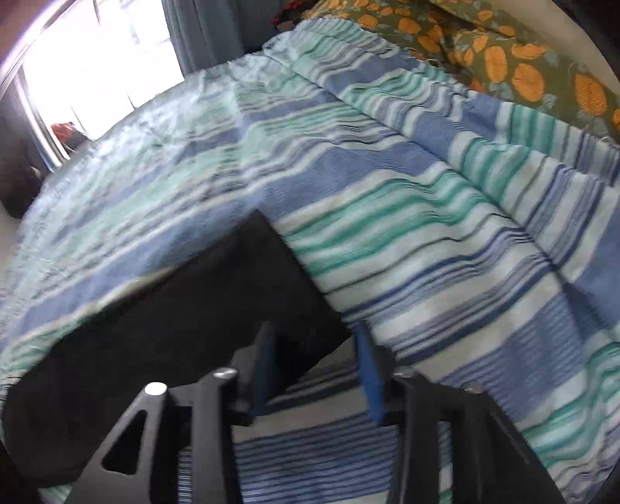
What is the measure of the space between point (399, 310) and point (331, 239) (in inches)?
2.71

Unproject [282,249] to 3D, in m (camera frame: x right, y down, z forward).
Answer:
(-0.023, -0.013, 0.165)

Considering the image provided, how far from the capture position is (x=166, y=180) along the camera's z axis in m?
0.28

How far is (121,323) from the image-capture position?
15.2cm

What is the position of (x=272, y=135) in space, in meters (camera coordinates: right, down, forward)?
(-0.053, -0.165, 0.260)

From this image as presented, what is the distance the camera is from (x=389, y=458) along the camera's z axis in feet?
0.31

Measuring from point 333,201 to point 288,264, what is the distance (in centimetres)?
6.3

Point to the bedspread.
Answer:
(426, 194)

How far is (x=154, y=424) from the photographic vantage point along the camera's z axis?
44 millimetres

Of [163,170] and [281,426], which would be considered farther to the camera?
[163,170]

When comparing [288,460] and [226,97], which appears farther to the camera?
[226,97]

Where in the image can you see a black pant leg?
(174,310)

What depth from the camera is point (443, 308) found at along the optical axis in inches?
4.75

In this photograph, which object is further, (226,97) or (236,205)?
(226,97)

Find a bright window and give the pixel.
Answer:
(97, 58)

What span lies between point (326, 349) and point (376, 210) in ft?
0.33

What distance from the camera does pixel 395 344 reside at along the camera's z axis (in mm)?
123

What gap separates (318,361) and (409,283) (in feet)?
0.23

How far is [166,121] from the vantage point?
0.43 m

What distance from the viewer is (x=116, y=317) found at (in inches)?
6.15
